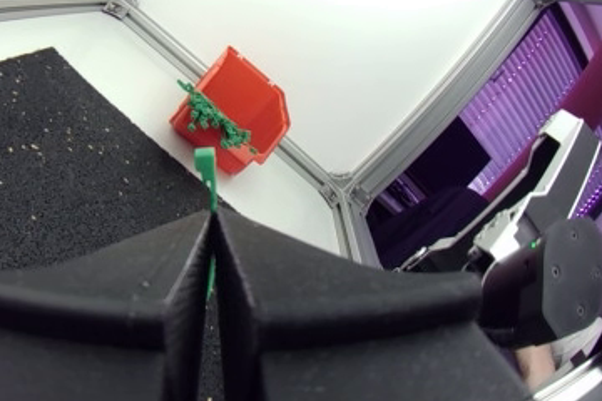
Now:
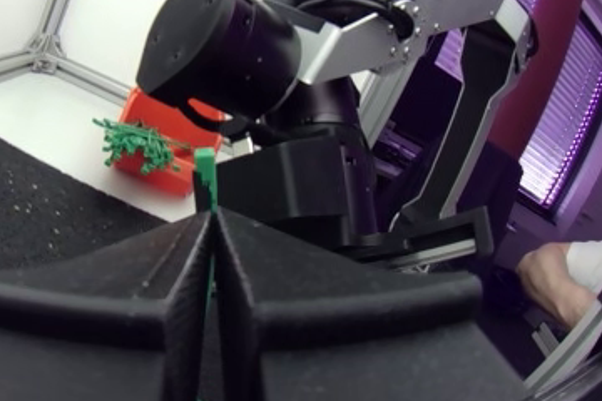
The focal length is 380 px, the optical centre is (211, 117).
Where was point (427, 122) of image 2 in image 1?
[440, 174]
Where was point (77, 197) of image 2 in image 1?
[145, 151]
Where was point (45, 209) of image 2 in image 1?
[117, 156]
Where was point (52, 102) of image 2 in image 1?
[119, 48]
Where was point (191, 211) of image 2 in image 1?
[235, 191]
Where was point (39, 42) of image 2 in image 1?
out of view
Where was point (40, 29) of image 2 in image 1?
out of view
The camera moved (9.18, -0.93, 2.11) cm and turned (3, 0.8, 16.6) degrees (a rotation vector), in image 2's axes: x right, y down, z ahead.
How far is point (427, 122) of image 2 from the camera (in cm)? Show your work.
Same point in image 1: (440, 174)
Lens distortion: too large to triangulate
Depth ≈ 174.6 cm
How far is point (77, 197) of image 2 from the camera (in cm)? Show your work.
Same point in image 1: (145, 151)
Lens distortion: too large to triangulate
Depth ≈ 42.7 cm
